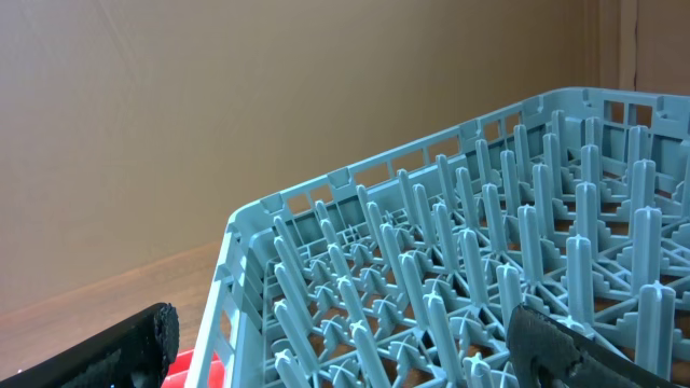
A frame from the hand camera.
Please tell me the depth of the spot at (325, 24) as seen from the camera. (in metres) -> 0.541
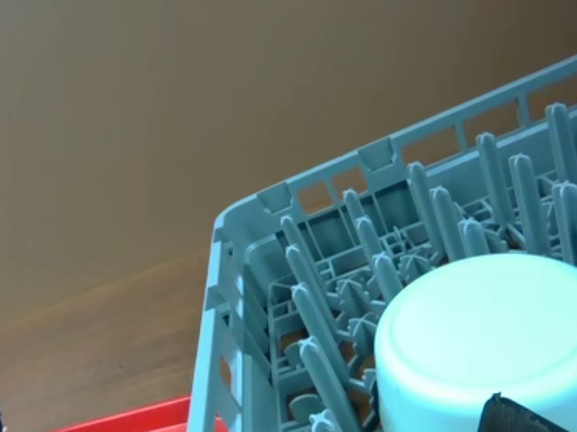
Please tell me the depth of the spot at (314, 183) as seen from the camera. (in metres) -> 0.444
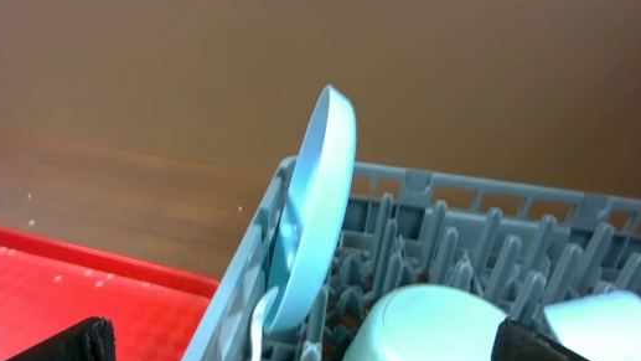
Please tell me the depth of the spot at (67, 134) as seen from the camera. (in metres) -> 0.688
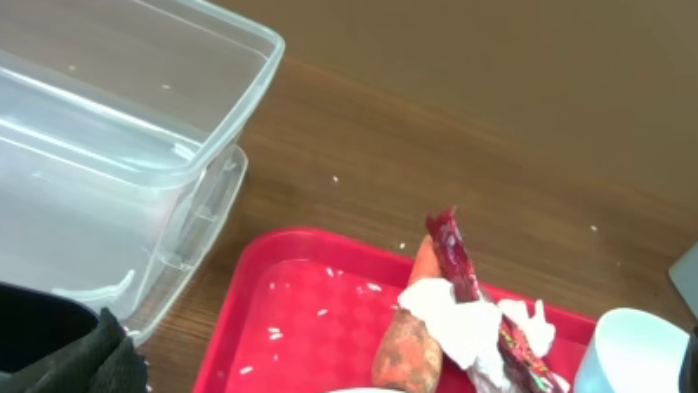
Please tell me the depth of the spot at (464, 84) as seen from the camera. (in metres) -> 0.599
